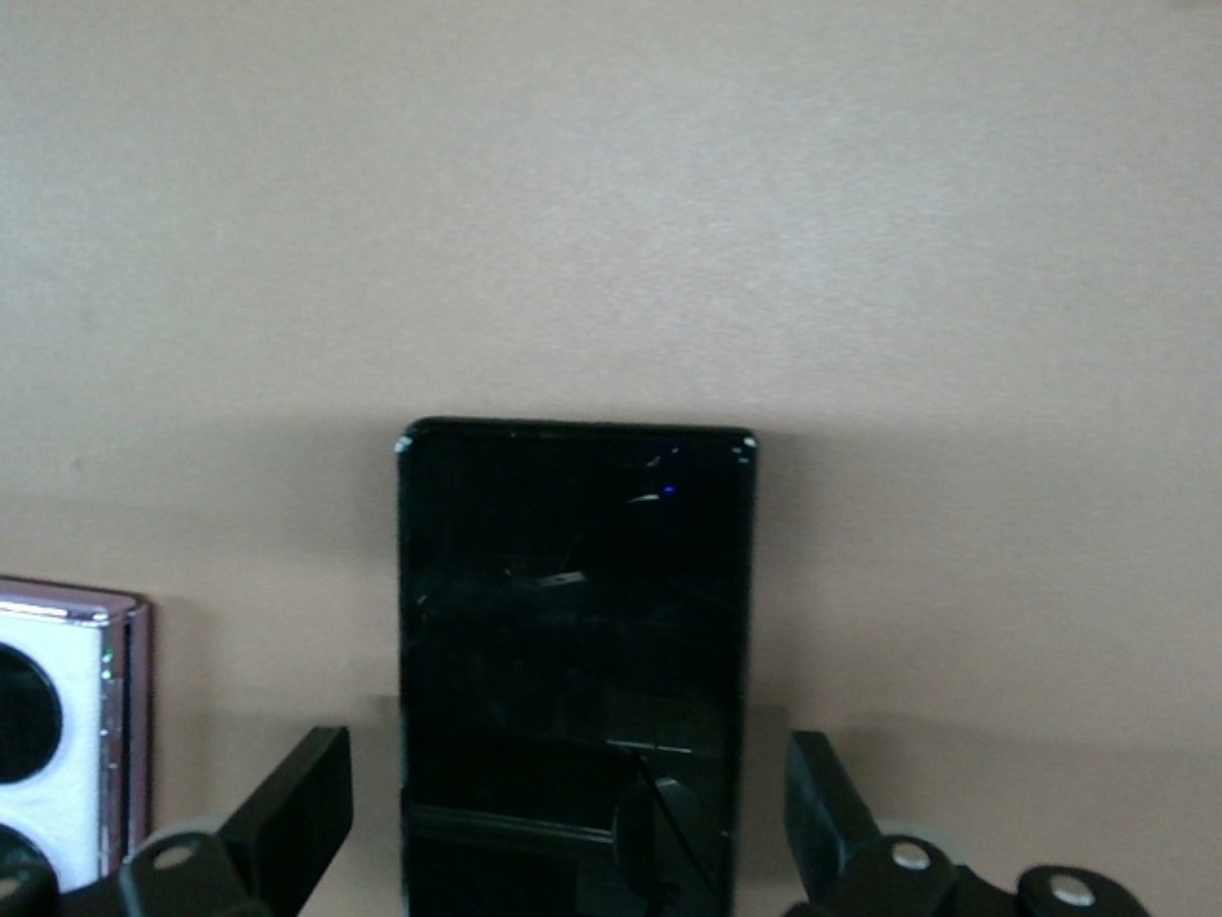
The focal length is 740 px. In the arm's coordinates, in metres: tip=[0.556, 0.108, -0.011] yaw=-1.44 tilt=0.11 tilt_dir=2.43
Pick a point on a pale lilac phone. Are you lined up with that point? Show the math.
Pale lilac phone: pixel (67, 726)
Going straight down, the gripper lands at: (570, 746)
Gap right in the image ≈ -0.103 m
Gap up in the image ≈ 0.012 m
Image right, in the arm's axes = (cos(yaw), sin(yaw)) = (cos(-1.44), sin(-1.44)) = (0.130, -0.991)
Image up, in the arm's axes = (-sin(yaw), cos(yaw)) = (0.991, 0.130)
Move = gap right × image right + gap up × image up = -0.103 × (0.130, -0.991) + 0.012 × (0.991, 0.130) = (-0.001, 0.104) m
New position = tip + move = (0.556, 0.108) + (-0.001, 0.104) = (0.555, 0.212) m
Distance to move = √((-0.001)² + 0.104²) = 0.104 m
Lined up (within 0.02 m)? 0.104 ≥ 0.02, so no
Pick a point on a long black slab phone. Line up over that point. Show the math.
Long black slab phone: pixel (573, 660)
Going straight down, the gripper lands at: (570, 746)
Gap right in the image ≈ 0.004 m
Gap up in the image ≈ 0.027 m
Image right, in the arm's axes = (cos(yaw), sin(yaw)) = (cos(-1.44), sin(-1.44)) = (0.130, -0.991)
Image up, in the arm's axes = (-sin(yaw), cos(yaw)) = (0.991, 0.130)
Move = gap right × image right + gap up × image up = 0.004 × (0.130, -0.991) + 0.027 × (0.991, 0.130) = (0.027, 0.000) m
New position = tip + move = (0.556, 0.108) + (0.027, 0.000) = (0.583, 0.108) m
Distance to move = √(0.027² + 0.000²) = 0.027 m
Lined up already (within 0.02 m)? 0.027 ≥ 0.02, so no
